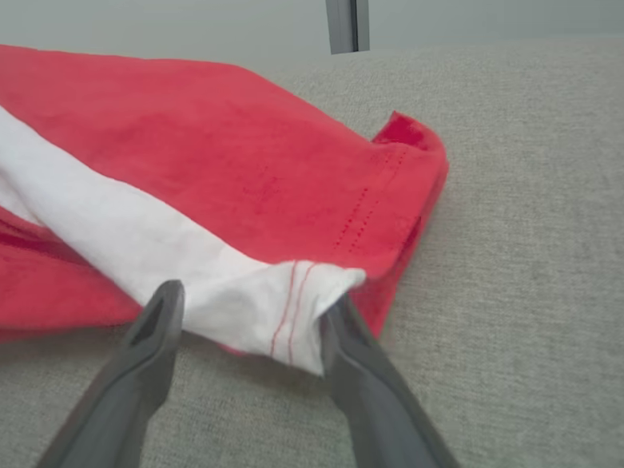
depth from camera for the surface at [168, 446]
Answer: 117 millimetres
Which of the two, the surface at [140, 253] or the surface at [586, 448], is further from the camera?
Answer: the surface at [140, 253]
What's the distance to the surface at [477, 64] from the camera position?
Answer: 292 millimetres
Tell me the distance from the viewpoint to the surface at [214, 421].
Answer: 120 millimetres
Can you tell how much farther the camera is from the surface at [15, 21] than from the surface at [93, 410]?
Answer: 693 millimetres
